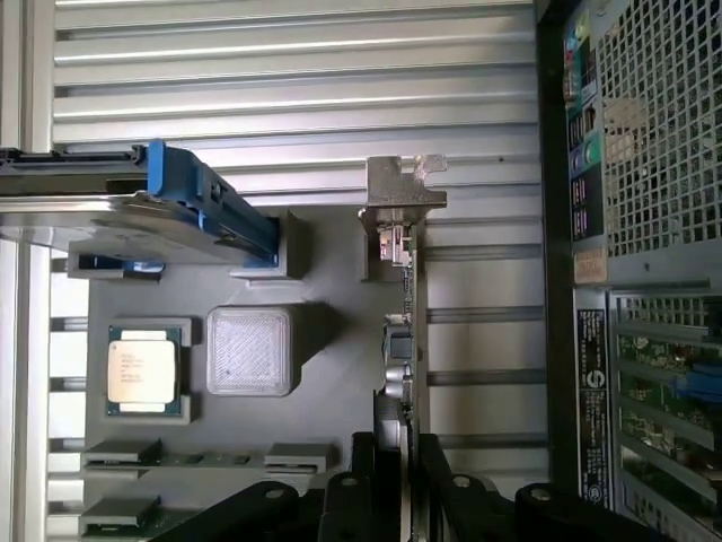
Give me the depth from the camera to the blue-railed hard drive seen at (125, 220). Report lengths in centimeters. Around 15.2 cm.
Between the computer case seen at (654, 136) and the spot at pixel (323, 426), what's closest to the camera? The computer case seen at (654, 136).
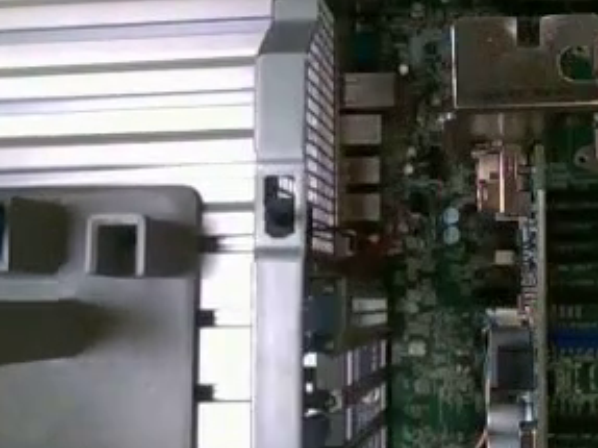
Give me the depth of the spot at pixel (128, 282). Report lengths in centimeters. Around 45.9 cm.
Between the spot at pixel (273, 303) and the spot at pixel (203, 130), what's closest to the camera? The spot at pixel (273, 303).
